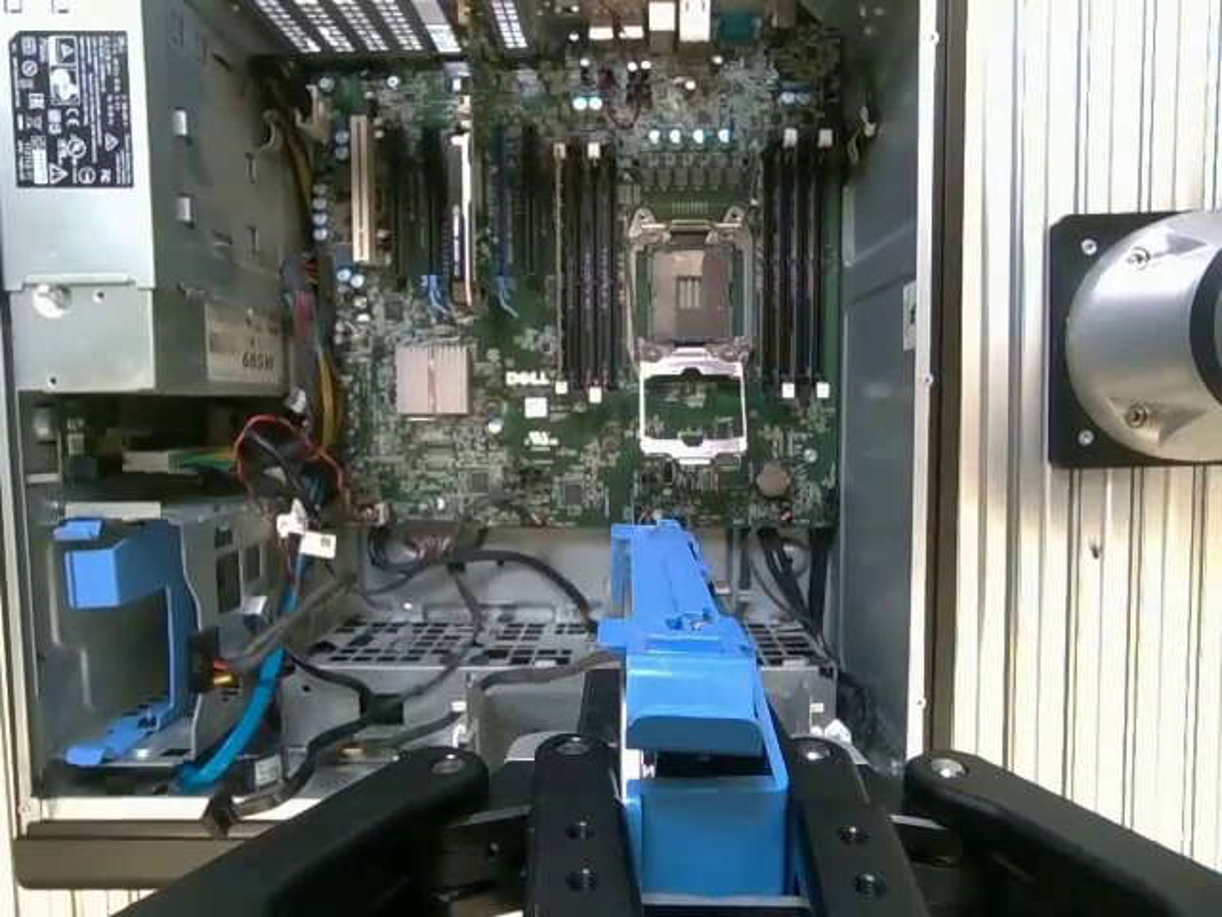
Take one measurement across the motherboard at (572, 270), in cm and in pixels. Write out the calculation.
Real size: about 31.6 cm
Edge pixels: (323, 270), (837, 270)
Size in the image = 837 - 323 = 514 px
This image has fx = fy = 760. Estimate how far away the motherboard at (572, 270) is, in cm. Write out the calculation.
Depth = focal length * real size / size in the image = 760 * 31.6 / 514 = 46.7 cm
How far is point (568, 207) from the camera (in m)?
0.458
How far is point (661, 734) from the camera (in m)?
0.107
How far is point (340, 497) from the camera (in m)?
0.456
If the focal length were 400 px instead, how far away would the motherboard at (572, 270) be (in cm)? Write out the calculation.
Depth = focal length * real size / size in the image = 400 * 31.6 / 514 = 24.6 cm
